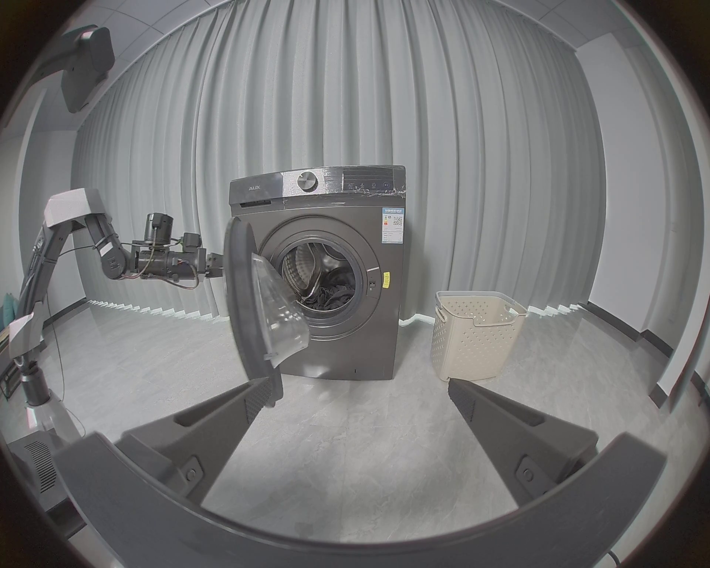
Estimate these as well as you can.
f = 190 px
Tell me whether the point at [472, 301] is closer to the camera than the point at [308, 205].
no
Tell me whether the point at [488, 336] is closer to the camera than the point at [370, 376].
yes
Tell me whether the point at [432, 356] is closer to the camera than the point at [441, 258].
yes
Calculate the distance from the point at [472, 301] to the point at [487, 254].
486 millimeters
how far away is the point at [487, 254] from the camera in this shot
1127 millimeters
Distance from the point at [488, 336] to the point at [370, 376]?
520 millimeters
